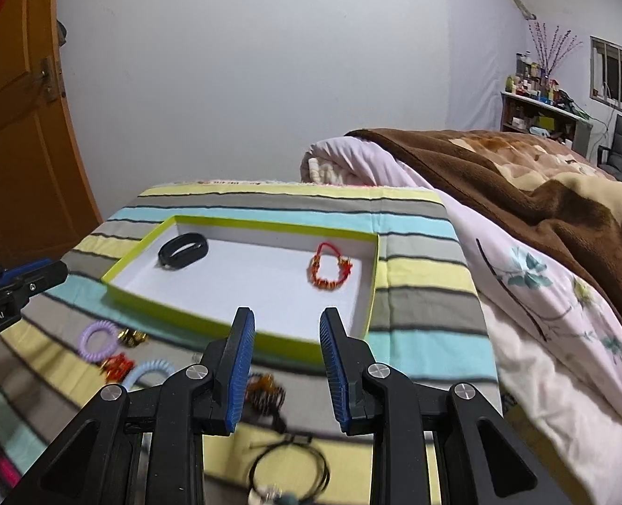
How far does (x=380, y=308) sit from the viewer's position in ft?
0.859

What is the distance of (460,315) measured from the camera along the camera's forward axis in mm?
244

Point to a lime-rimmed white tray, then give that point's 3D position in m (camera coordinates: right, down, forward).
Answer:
(256, 274), at (-0.059, 0.024, 0.306)

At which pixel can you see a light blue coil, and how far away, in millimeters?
(149, 367), 204 millimeters

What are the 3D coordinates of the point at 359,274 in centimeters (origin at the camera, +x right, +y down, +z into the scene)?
(5.1, 2.3, 30.0)

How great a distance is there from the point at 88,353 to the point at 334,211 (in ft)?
1.189

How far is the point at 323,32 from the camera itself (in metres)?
1.087

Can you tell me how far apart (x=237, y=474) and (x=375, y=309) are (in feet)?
0.604

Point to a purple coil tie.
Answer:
(98, 338)

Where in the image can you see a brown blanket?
(545, 212)

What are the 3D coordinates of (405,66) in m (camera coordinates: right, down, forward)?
(0.551, -1.025, 1.306)

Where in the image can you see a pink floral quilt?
(535,305)

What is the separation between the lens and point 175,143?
1167 mm

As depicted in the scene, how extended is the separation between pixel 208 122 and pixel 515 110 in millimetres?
2229

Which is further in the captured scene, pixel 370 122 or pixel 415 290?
pixel 370 122

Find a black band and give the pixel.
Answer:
(183,248)

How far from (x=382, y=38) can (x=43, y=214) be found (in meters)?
1.833

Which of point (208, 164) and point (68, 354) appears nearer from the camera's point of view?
point (68, 354)

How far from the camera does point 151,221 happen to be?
1.382 feet

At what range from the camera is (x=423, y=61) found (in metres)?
1.318

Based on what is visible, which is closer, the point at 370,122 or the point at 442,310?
the point at 442,310

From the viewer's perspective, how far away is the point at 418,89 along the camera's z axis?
1410mm

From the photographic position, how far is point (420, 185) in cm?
54.7
